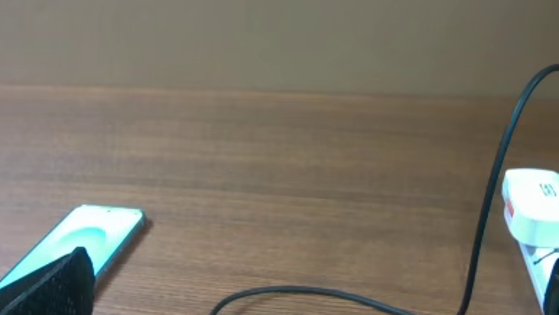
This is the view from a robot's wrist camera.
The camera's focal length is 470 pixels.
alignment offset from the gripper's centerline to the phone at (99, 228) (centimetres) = left 18.3, down 17.8
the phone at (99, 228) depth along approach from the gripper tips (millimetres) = 232
